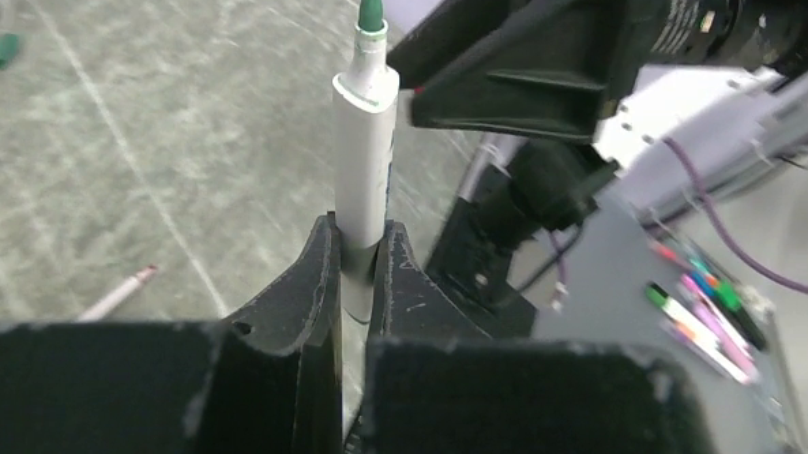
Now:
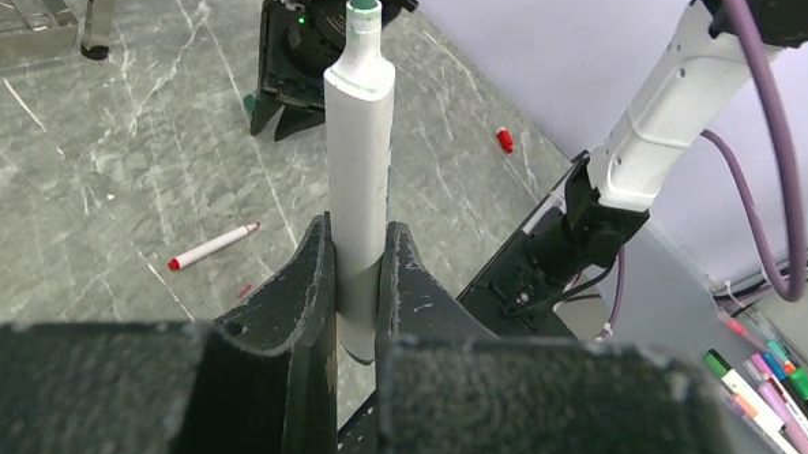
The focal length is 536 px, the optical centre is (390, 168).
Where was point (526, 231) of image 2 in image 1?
[466, 198]
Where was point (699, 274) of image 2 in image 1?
[624, 203]
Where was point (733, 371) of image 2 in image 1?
[670, 298]
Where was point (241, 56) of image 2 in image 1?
[87, 35]
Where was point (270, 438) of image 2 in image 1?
on the gripper
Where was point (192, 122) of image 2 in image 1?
[30, 140]
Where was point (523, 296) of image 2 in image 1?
[480, 278]
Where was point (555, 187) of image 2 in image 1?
[482, 139]
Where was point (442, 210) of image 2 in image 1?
hidden
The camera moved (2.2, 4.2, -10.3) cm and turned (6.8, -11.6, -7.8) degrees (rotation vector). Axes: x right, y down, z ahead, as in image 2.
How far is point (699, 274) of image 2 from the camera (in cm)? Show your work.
In image 1: (624, 203)
Lens distortion: small
Corrected for the turn = (624, 203) rotated by (-6.8, 11.6, 7.8) degrees = (761, 320)
Disparity in x = 761 - 699 = 62 px
Pixels from centre = 761 - 390 = 371 px
Depth = (focal length · move right - pixels from centre · move ahead) / disparity = (536 · 2.2 - 371 · (-10.3)) / 62 = (1179.2 - (-3821.3)) / 62 = 5000.5 / 62 = 80.7 cm
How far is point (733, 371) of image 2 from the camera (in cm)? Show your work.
In image 1: (670, 298)
Lens distortion: small
Corrected for the turn = (670, 298) rotated by (-6.8, 11.6, 7.8) degrees = (814, 445)
Disparity in x = 814 - 733 = 81 px
Pixels from centre = 814 - 390 = 424 px
Depth = (focal length · move right - pixels from centre · move ahead) / disparity = (536 · 2.2 - 424 · (-10.3)) / 81 = (1179.2 - (-4367.2)) / 81 = 5546.4 / 81 = 68.5 cm
